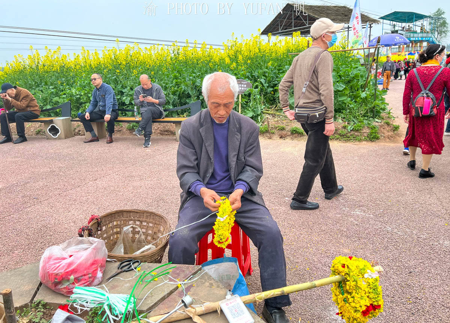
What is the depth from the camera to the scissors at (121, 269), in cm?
191.6
